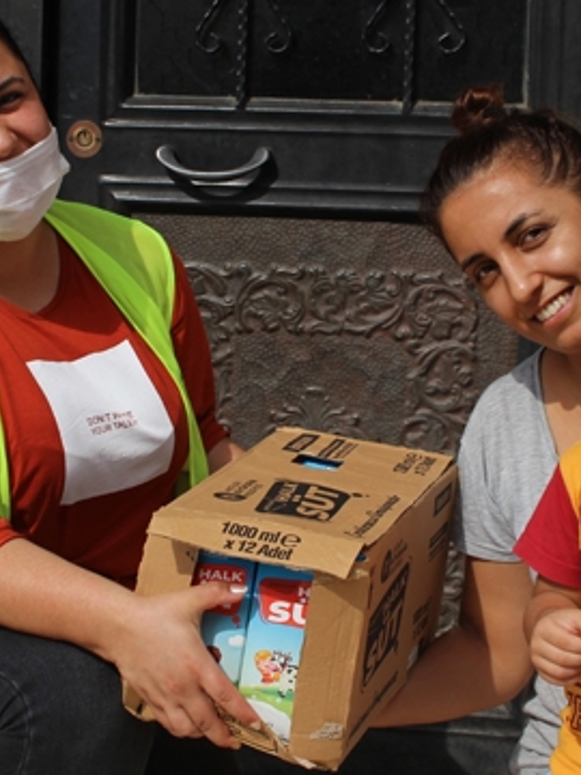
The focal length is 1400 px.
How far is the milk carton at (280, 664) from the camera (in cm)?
169.4
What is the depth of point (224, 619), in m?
1.72
